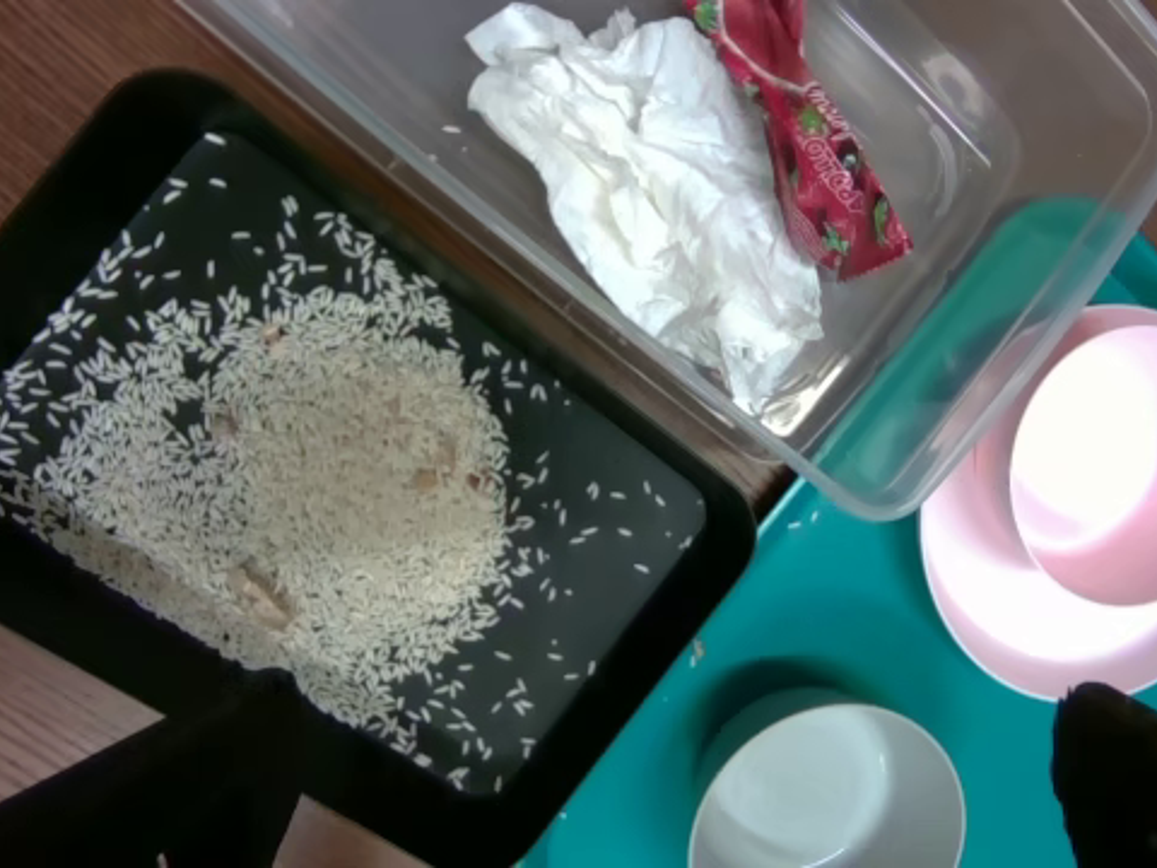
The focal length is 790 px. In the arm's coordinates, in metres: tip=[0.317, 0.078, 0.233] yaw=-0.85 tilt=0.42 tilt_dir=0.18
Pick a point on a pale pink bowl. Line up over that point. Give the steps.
Pale pink bowl: at (1134, 442)
Spot straight below the gripper: (555, 462)
Gap right in the picture ≈ 0.277 m
Gap up in the picture ≈ 0.006 m
Picture right, in the arm's axes = (cos(yaw), sin(yaw)) = (cos(-0.85), sin(-0.85)) = (0.660, -0.751)
Picture up, in the arm's axes = (-sin(yaw), cos(yaw)) = (0.751, 0.660)
Move = gap right * picture right + gap up * picture up = 0.277 * (0.660, -0.751) + 0.006 * (0.751, 0.660) = (0.187, -0.204) m
New position = tip + move = (0.317, 0.078) + (0.187, -0.204) = (0.504, -0.126) m
Length of the move = sqrt(0.187^2 + (-0.204)^2) = 0.277 m
Lined up before the move (within 0.02 m)? 0.277 >= 0.02, so no
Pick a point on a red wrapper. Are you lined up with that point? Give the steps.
Red wrapper: at (840, 215)
Spot straight below the gripper: (555, 462)
Gap right in the picture ≈ 0.101 m
Gap up in the picture ≈ 0.097 m
Picture right, in the arm's axes = (cos(yaw), sin(yaw)) = (cos(-0.85), sin(-0.85)) = (0.660, -0.751)
Picture up, in the arm's axes = (-sin(yaw), cos(yaw)) = (0.751, 0.660)
Move = gap right * picture right + gap up * picture up = 0.101 * (0.660, -0.751) + 0.097 * (0.751, 0.660) = (0.140, -0.012) m
New position = tip + move = (0.317, 0.078) + (0.140, -0.012) = (0.457, 0.066) m
Length of the move = sqrt(0.140^2 + (-0.012)^2) = 0.141 m
Lined up (within 0.02 m)? 0.141 >= 0.02, so no
